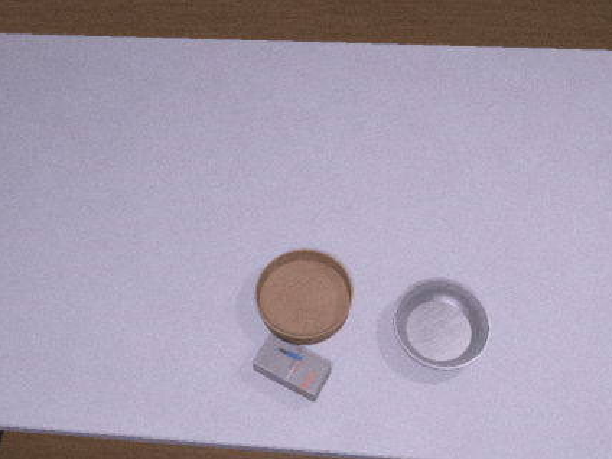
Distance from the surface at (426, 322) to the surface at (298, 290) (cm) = 15.8
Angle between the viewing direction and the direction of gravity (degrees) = 31
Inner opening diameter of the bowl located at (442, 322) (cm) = 10.4
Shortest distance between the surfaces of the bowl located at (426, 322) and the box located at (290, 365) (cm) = 8.1
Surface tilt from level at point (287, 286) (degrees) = 0
